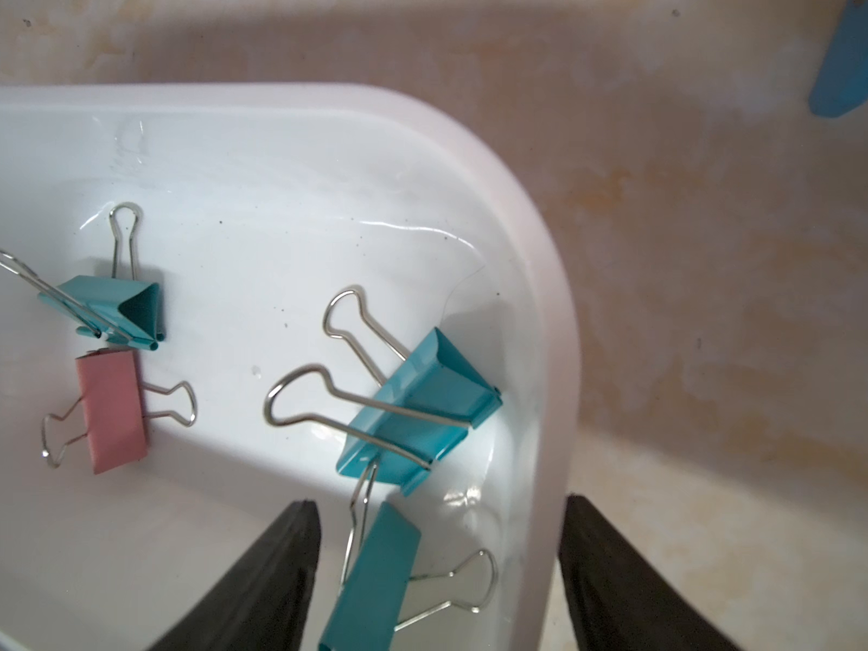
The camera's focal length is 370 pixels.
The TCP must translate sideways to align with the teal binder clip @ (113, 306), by fourteen centimetres to the left.
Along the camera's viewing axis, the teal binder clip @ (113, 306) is sixteen centimetres out.
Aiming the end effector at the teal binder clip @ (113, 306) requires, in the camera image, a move up.
